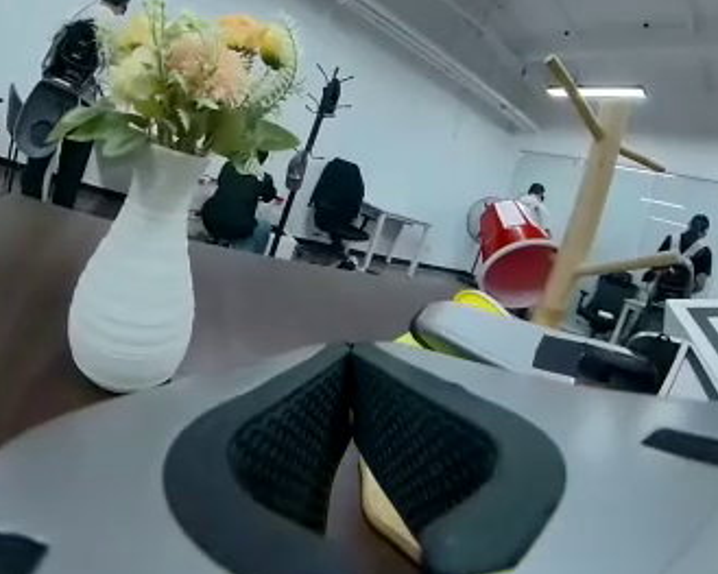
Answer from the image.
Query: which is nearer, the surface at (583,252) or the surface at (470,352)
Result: the surface at (470,352)
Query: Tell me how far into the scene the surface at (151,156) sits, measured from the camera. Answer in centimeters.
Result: about 18.5cm
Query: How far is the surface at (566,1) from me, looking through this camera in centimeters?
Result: about 238.0cm
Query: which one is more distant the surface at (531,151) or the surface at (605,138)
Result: the surface at (531,151)
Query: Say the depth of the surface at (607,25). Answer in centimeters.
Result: about 247.9cm
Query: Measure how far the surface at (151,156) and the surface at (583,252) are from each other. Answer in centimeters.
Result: about 29.8cm
